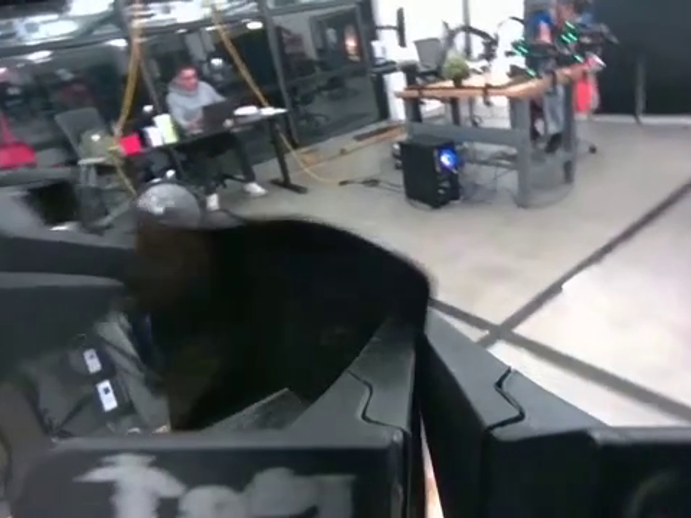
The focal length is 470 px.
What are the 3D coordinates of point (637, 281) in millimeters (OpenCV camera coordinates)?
(1469, 112, 2247)

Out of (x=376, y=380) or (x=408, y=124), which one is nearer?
(x=376, y=380)

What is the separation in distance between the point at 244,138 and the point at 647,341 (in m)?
4.33

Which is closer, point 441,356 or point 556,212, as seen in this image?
point 441,356

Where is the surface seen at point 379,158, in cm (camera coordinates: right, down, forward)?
(37.8, -109.4, 509.5)

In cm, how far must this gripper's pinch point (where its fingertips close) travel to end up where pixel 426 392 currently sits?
2.0

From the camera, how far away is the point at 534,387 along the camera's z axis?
0.221 feet

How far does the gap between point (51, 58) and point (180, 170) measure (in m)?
1.36

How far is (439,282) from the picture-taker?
263.6 centimetres

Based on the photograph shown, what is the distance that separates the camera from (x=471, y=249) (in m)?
2.92

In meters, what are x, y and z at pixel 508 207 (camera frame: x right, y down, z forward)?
(1.208, -0.378, 3.372)

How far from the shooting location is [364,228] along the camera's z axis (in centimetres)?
357.7

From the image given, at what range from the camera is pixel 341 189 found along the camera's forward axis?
4.53m

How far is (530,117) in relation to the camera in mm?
3303

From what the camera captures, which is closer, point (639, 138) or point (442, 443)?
point (442, 443)

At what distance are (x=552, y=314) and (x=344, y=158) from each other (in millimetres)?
3660

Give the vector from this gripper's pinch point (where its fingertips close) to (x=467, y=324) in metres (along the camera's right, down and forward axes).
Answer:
(0.573, 0.299, 2.128)

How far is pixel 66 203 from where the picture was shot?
9.78 inches

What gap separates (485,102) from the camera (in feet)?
11.58

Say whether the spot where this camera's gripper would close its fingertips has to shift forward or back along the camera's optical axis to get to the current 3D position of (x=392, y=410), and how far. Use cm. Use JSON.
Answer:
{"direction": "back", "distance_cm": 4.6}

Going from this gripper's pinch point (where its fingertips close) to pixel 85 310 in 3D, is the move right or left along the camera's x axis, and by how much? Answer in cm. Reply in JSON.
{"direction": "left", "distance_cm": 9.3}

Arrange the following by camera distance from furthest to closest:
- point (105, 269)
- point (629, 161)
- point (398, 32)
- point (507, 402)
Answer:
1. point (398, 32)
2. point (629, 161)
3. point (105, 269)
4. point (507, 402)

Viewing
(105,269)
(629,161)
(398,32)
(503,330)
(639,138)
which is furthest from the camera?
(398,32)

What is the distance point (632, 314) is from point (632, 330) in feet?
0.41

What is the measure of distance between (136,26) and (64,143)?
1246 millimetres

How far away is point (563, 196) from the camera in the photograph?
3353mm

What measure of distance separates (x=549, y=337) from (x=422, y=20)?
3.61 meters
